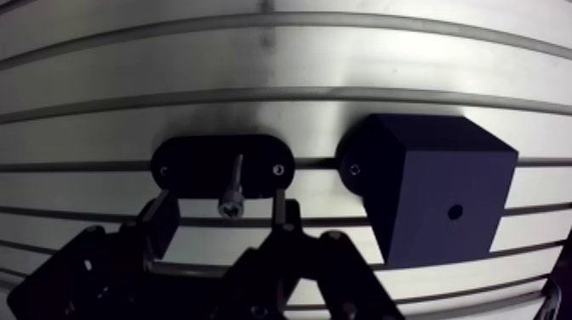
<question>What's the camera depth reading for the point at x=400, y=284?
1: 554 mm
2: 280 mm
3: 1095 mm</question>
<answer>2</answer>
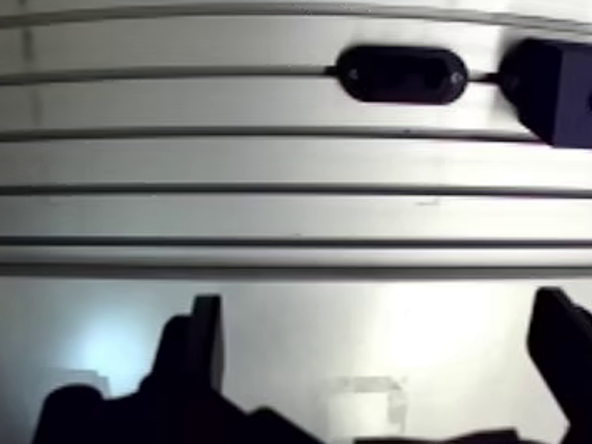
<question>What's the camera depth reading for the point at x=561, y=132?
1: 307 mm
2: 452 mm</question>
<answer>2</answer>
